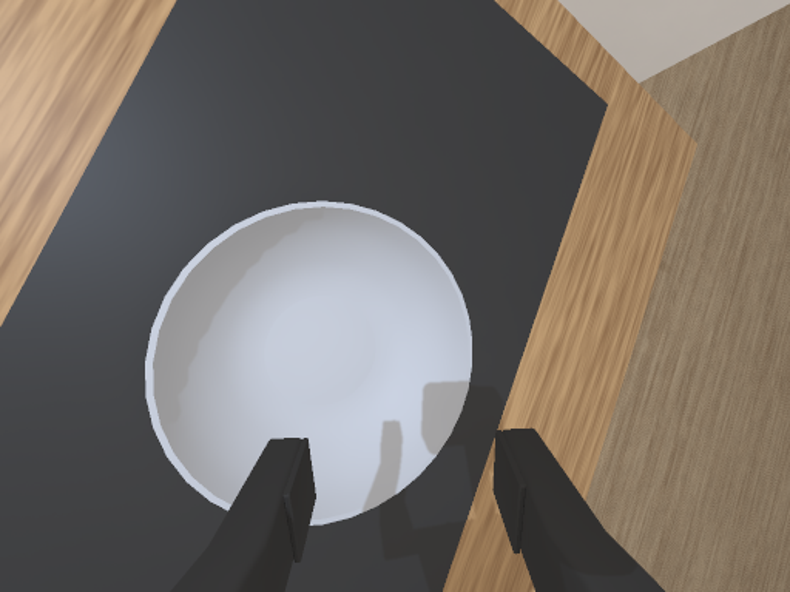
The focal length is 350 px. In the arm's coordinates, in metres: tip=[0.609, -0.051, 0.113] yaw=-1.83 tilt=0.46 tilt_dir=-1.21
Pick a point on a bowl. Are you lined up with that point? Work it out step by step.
Bowl: pixel (310, 355)
Where the gripper would land: (314, 358)
Error right in the image ≈ -0.002 m
Error up in the image ≈ 0.001 m
Image right, in the arm's axes = (cos(yaw), sin(yaw)) = (cos(-1.83), sin(-1.83)) = (-0.256, -0.967)
Image up, in the arm's axes = (-sin(yaw), cos(yaw)) = (0.967, -0.256)
Move = error right · image right + error up · image up = -0.002 · (-0.256, -0.967) + 0.001 · (0.967, -0.256) = (0.001, 0.002) m
Target = tip + move = (0.609, -0.051) + (0.001, 0.002) = (0.610, -0.049) m
Distance to move = √(0.001² + 0.002²) = 0.002 m
Lined up (within 0.02 m)? 0.002 < 0.02, so yes
